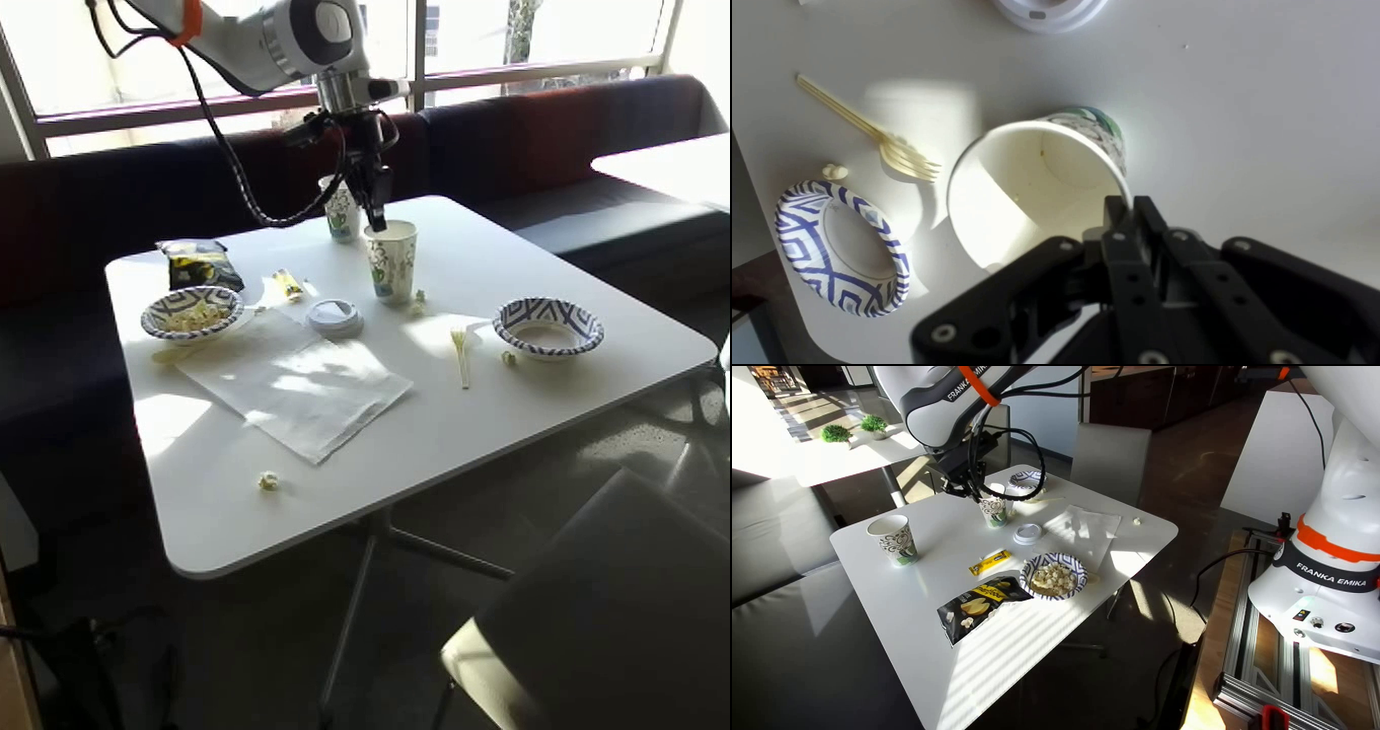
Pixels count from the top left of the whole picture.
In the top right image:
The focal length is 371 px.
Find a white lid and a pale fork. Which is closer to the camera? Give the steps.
White lid: at (1056, 21), depth ≈ 23.5 cm
Pale fork: at (873, 132), depth ≈ 32.3 cm
Depths: 23.5 < 32.3
Answer: white lid
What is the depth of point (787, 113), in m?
0.35
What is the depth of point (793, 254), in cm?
37.9
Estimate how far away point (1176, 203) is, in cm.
26.9
